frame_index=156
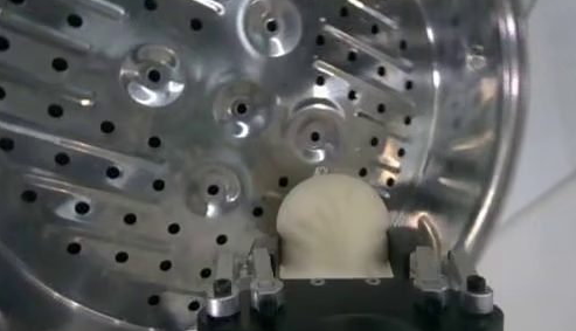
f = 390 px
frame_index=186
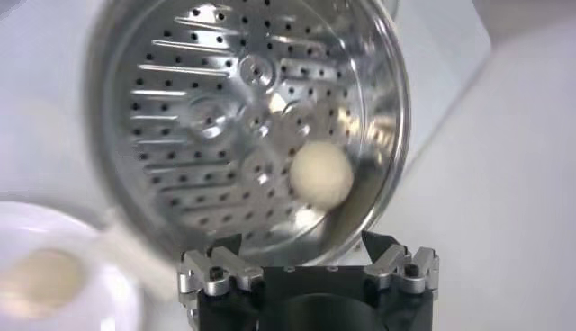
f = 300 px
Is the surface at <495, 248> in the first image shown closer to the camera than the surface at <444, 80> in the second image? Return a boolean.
true
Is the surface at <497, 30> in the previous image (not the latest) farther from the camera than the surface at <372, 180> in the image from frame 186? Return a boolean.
false
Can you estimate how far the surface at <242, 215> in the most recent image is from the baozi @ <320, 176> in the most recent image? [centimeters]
roughly 9.5 centimeters
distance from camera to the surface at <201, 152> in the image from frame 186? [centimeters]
roughly 30.1 centimeters
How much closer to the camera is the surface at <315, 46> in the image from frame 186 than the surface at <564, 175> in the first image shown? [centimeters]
19.1 centimeters
